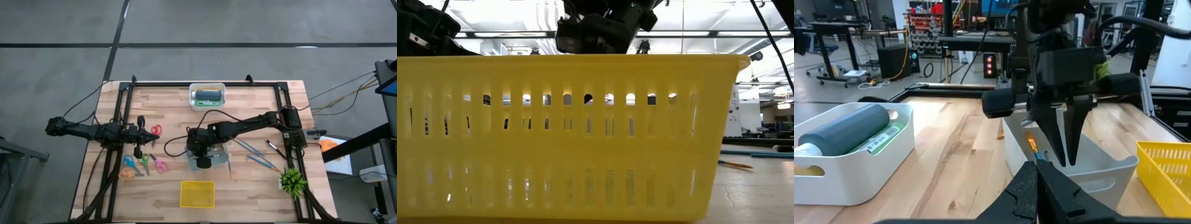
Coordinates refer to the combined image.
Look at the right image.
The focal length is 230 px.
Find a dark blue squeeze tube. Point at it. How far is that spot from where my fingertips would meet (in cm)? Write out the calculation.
Where the fingertips would meet: at (1033, 169), depth ≈ 11.0 cm
Dark blue squeeze tube: at (845, 131), depth ≈ 33.7 cm
Forward = object depth - fingertip depth = 33.7 - 11.0 = 22.7 cm
Right of the fingertips ≈ -25.9 cm
Down from the fingertips ≈ -1.7 cm
Distance = √(forward² + right² + down²) = √(22.7² + (-25.9)² + (-1.7)²) = 34.5 cm
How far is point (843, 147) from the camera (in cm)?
32.9
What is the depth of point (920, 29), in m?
3.63
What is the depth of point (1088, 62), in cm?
22.9
